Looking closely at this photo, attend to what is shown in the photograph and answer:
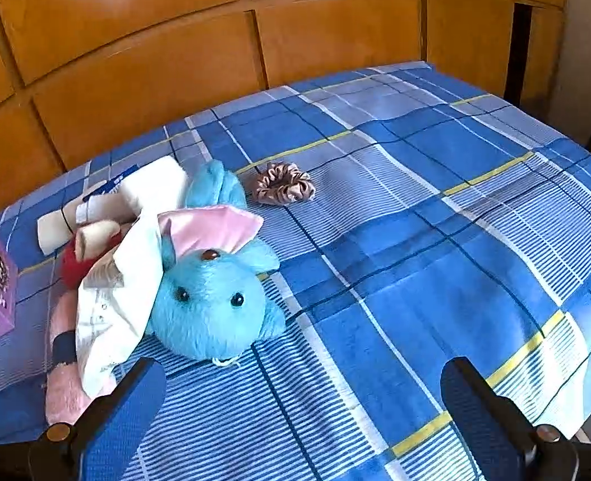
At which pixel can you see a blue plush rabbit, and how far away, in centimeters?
(210, 310), 18.3 centimeters

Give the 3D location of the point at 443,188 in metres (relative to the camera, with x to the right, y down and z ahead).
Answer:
(0.145, -0.052, 0.314)

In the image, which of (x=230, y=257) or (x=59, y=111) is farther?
(x=59, y=111)

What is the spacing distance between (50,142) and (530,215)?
2.189 feet

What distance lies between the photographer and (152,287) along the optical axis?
0.183 metres

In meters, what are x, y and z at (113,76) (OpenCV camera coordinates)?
(-0.287, -0.261, 0.446)

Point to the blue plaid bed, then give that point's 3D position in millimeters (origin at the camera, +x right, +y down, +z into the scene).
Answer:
(451,270), at (116, 22, 238)

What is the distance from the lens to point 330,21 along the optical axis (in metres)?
0.546

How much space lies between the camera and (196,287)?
0.181 metres

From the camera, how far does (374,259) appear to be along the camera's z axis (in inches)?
10.13

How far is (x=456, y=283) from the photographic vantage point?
9.04 inches

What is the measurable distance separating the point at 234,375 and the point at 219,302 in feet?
0.178

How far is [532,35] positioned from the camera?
0.708m

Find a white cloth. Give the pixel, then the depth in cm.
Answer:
(115, 310), 17.1 cm

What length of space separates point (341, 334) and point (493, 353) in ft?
0.336

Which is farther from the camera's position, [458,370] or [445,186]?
[445,186]

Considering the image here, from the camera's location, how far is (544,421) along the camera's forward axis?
6.08 inches

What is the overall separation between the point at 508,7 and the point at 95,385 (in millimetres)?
1140

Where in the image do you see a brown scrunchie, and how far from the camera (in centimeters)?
(284,184), 33.1 centimeters

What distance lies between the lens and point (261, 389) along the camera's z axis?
0.195 meters

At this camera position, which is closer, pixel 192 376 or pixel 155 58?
pixel 192 376
